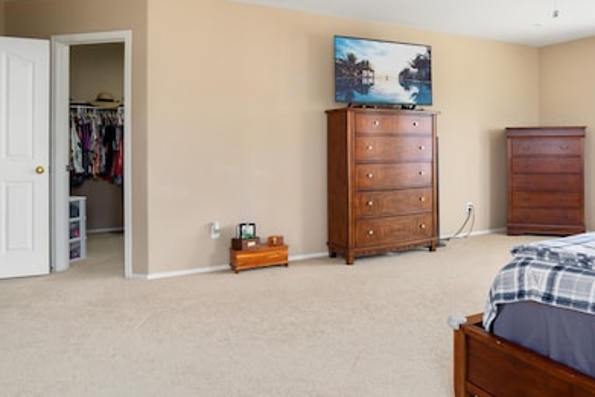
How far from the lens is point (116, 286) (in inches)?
166

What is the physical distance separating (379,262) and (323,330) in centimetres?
172

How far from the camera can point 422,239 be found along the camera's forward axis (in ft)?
16.1

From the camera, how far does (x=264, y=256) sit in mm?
4514

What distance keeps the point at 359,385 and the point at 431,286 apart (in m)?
1.61

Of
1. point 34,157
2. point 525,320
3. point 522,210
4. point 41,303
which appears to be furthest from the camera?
point 522,210

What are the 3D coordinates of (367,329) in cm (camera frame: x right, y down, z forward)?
(44, 79, 302)

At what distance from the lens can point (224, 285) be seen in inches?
162

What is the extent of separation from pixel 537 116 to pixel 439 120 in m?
1.74

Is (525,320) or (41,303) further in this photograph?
(41,303)

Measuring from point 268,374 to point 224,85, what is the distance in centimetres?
277

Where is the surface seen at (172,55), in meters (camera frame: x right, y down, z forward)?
(-1.06, -1.25, 4.30)

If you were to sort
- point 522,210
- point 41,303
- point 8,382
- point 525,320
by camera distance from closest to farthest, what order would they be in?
point 525,320, point 8,382, point 41,303, point 522,210

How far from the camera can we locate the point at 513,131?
542 centimetres

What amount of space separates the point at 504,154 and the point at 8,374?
5305 mm

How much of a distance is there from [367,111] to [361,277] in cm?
154

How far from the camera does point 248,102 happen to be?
4.59 metres

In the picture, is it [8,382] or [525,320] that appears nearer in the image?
[525,320]

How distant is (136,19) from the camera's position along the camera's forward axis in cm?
424

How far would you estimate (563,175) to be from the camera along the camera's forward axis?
5.28 m

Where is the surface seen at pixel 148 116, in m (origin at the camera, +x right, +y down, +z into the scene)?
(-1.24, -0.71, 4.30)

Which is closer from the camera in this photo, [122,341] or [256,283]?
[122,341]

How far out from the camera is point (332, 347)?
2.80 m
